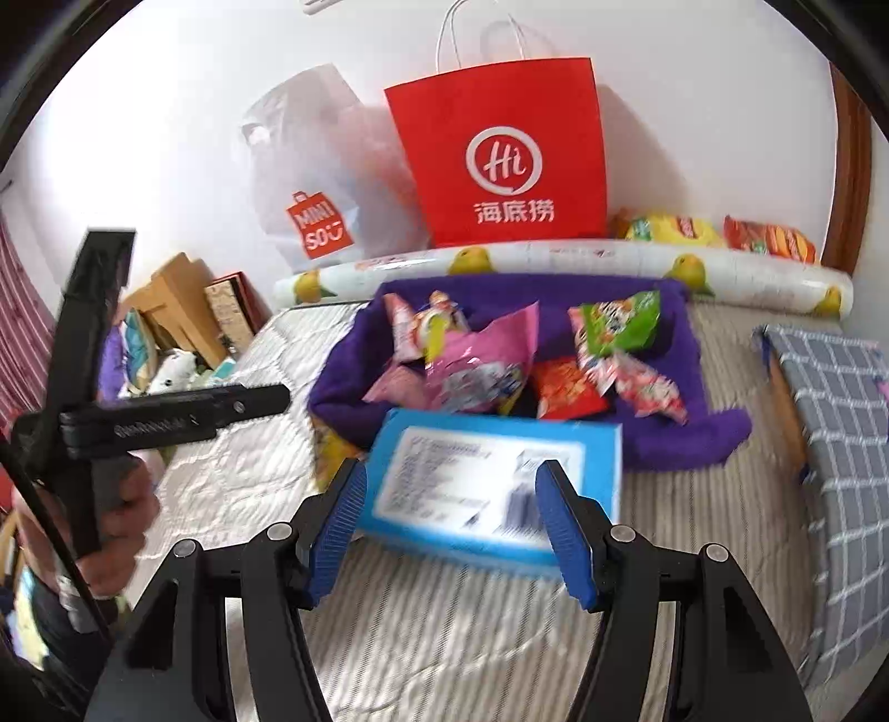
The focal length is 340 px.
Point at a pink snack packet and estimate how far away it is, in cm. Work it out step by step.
Position in the image: (479, 372)
Edge pixels: (439, 355), (532, 359)
Span in pixels = √((532 − 439)² + (359 − 355)²) = 93 px
Physical span ≈ 7.3 cm
Depth = focal length × physical span ÷ span in pixels = 340 × 7.3 ÷ 93 = 26.7 cm
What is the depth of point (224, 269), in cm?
72.1
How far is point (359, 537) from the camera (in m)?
0.23
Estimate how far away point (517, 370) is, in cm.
25.1
